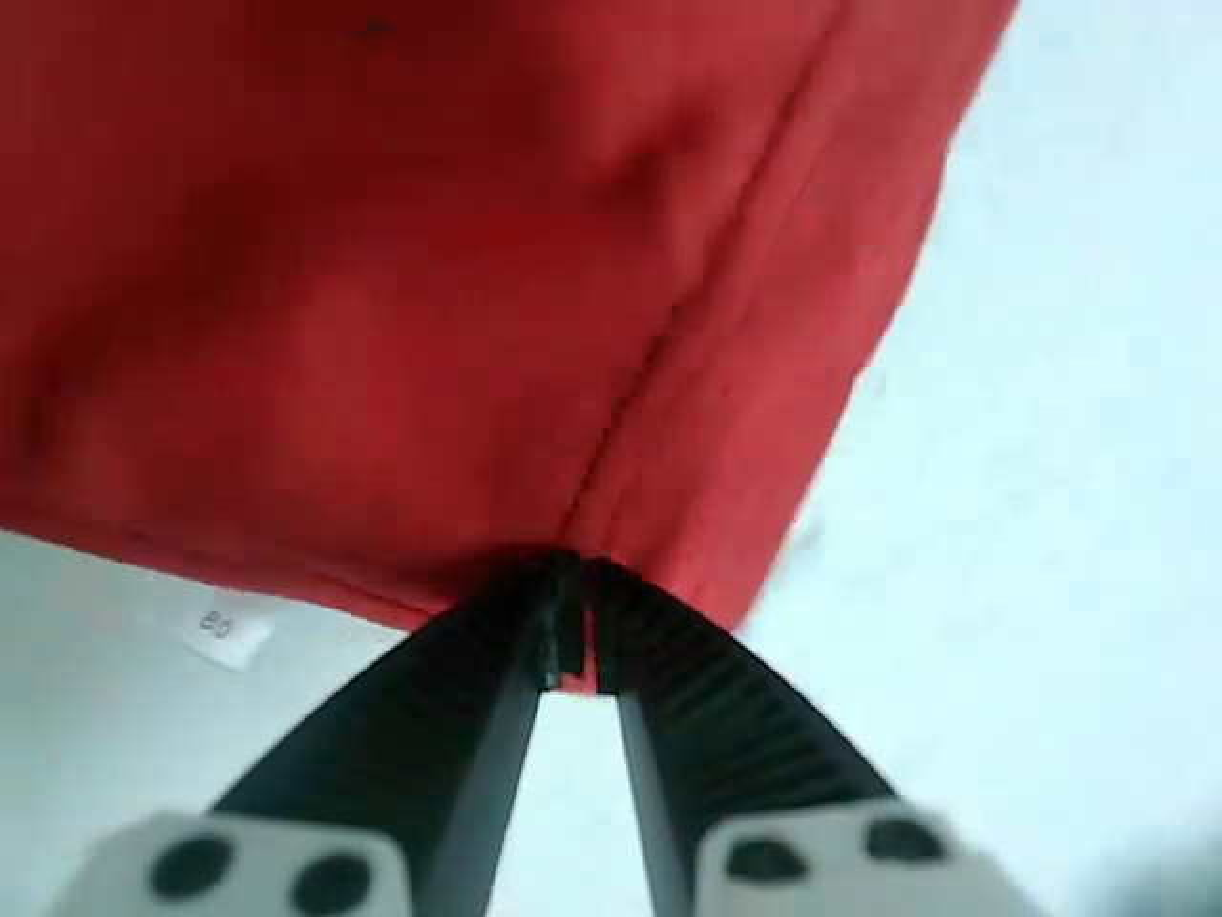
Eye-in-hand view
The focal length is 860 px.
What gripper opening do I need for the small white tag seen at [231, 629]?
1 centimetre.
